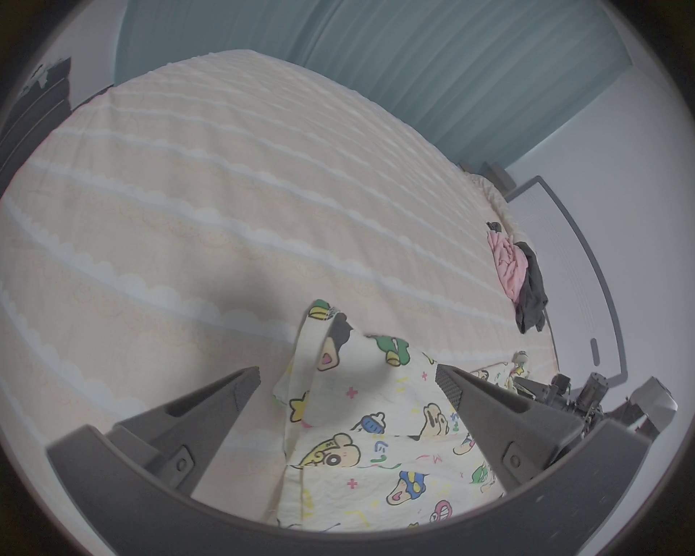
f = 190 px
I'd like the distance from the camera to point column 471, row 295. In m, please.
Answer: 0.310 m
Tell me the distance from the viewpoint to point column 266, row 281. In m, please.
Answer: 0.140 m
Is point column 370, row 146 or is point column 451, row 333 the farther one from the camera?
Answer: point column 370, row 146
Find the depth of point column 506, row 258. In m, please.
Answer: 0.477 m
